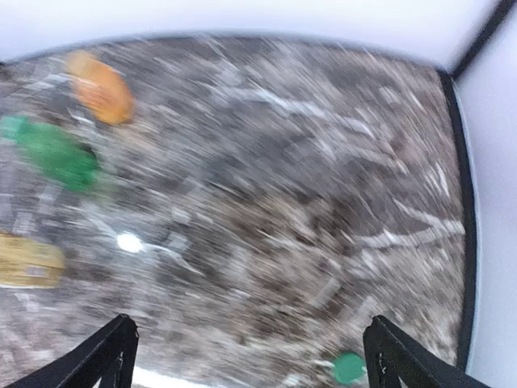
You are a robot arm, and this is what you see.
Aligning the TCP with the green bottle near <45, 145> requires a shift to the left.
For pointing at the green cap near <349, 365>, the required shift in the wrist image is down.
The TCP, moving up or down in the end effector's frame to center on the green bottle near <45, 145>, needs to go 2.7 centimeters up.
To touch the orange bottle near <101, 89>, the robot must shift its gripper 20.7 centimeters left, 7.8 centimeters up and 29.1 centimeters forward.
